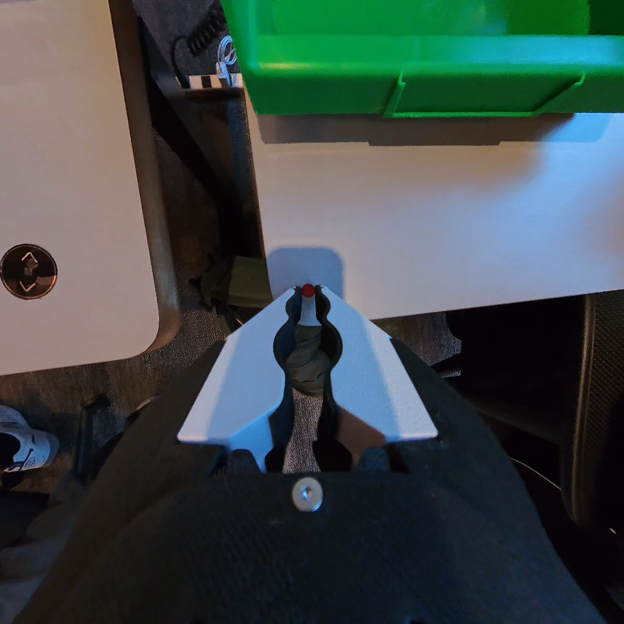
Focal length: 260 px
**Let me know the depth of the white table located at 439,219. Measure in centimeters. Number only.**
16.0

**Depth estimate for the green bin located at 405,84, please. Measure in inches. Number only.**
4.2

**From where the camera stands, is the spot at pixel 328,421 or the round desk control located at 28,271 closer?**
spot at pixel 328,421

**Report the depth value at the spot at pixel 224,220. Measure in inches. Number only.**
33.6

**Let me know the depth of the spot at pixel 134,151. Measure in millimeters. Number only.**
168

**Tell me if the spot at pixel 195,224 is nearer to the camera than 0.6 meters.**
no

